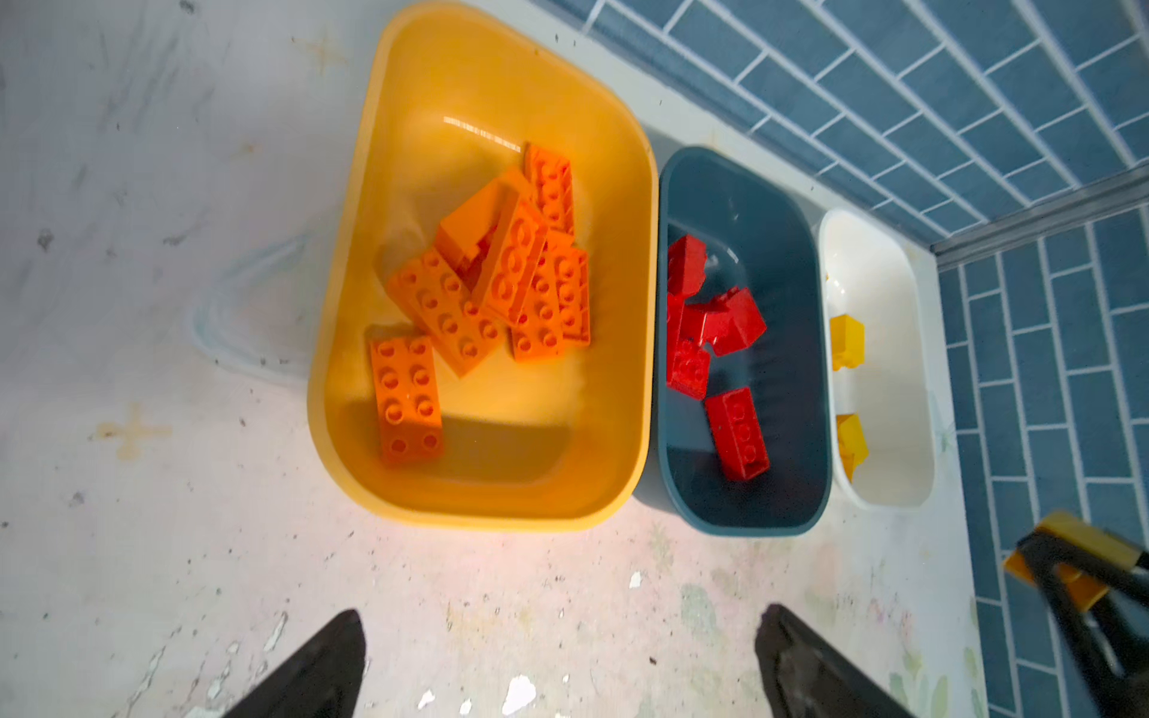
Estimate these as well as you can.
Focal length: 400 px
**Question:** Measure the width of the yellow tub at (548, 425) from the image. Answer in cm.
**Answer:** 16.5 cm

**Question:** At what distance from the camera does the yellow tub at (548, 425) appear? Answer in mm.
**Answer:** 268 mm

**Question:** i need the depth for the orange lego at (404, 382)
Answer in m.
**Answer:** 0.222 m

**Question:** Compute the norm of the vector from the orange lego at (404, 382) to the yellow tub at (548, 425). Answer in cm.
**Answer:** 9.4 cm

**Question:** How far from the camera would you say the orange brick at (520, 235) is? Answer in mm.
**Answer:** 242 mm

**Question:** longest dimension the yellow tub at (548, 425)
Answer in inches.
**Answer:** 9.7 in

